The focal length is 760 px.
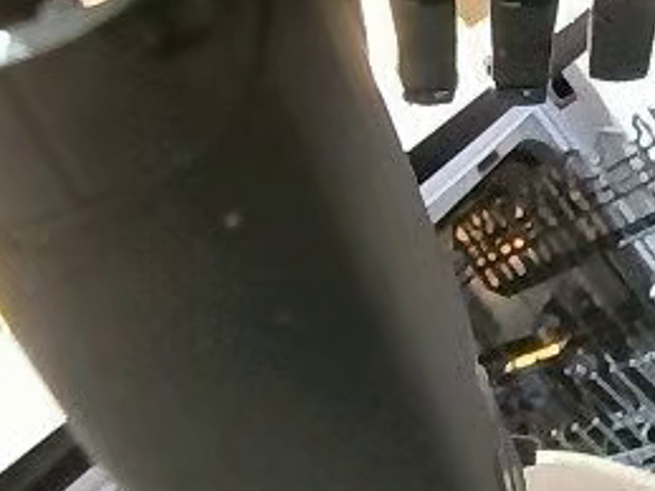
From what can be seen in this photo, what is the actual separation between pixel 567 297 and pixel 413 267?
0.578 meters

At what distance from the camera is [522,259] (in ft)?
2.043

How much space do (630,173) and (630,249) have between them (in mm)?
59

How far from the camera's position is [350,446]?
7.0 centimetres

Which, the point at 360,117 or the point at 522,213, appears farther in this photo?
the point at 522,213

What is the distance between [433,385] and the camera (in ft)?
0.239

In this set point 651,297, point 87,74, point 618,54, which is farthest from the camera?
point 651,297

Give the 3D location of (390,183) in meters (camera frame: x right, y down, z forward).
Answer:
(0.006, -0.006, 0.069)

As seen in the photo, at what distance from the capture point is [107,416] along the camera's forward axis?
0.221 feet

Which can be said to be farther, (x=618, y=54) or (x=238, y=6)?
(x=618, y=54)

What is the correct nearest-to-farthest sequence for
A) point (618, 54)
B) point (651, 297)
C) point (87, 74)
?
point (87, 74), point (618, 54), point (651, 297)

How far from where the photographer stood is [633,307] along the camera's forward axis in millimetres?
577

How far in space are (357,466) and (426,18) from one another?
10.6 centimetres

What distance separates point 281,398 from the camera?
6.6cm

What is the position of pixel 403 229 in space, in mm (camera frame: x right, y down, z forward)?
(7, -2, 70)

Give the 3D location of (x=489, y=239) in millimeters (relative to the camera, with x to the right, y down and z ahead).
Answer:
(135, -6, 636)

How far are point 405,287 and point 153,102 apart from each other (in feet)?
0.091

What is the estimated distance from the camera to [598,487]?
8.47 inches

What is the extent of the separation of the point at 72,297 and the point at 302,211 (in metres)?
0.018

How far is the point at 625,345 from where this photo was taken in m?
0.596

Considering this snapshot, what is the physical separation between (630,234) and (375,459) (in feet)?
1.703

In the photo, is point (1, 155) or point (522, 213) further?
point (522, 213)

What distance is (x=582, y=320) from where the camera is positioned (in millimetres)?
615
